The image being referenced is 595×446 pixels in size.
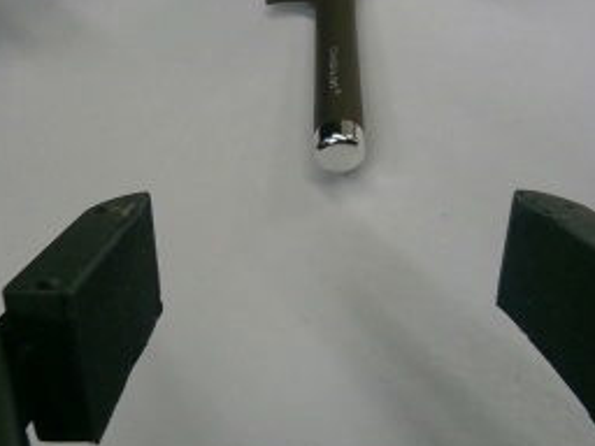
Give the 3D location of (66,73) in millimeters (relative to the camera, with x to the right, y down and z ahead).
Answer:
(-125, -81, 274)

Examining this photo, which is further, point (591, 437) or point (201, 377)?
point (201, 377)

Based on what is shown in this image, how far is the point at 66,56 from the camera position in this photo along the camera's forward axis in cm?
28.2

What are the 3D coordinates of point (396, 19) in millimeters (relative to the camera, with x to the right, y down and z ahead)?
(46, -94, 235)

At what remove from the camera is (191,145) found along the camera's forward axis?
223mm

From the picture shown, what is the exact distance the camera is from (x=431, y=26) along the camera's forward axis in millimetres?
227

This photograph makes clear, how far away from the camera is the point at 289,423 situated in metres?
0.150

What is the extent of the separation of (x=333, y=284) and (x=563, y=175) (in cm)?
8.7

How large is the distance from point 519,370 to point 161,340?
11.6 centimetres

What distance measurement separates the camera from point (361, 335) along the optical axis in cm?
16.0

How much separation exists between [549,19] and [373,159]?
100 millimetres

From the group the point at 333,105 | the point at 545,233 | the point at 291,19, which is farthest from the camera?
the point at 291,19

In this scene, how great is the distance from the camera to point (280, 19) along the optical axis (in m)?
0.255

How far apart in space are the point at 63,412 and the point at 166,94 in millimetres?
197

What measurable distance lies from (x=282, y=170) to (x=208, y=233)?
3.9cm

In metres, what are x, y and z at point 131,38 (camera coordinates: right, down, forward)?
(-0.091, -0.101, 0.277)

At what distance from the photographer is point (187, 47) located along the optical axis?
260 mm

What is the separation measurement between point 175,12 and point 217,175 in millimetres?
123

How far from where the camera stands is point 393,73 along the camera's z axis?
0.714ft

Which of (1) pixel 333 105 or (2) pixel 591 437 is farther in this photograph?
(1) pixel 333 105

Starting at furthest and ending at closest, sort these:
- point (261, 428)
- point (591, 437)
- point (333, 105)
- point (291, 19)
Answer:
point (291, 19) > point (333, 105) > point (261, 428) > point (591, 437)

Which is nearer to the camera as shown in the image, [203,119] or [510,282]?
[510,282]

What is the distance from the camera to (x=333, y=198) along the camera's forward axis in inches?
7.49
